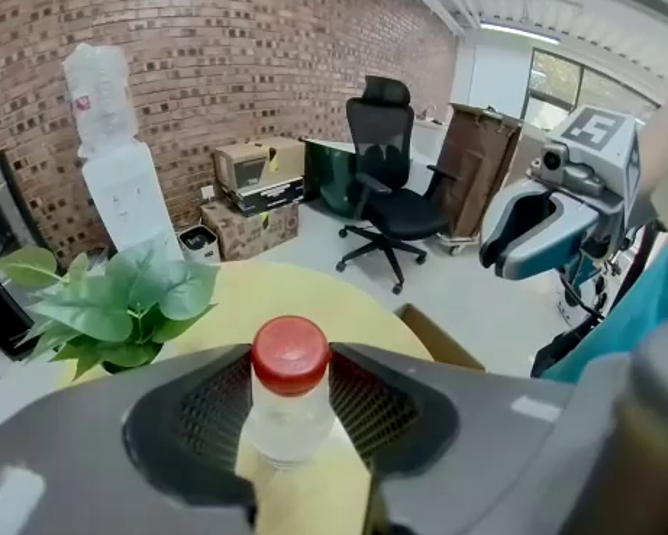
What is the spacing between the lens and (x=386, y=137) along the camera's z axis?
51.13 inches

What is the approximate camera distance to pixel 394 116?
1250 mm

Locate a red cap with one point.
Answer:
(290,384)

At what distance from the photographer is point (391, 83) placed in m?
1.13

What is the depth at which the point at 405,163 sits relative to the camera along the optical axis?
56.49 inches
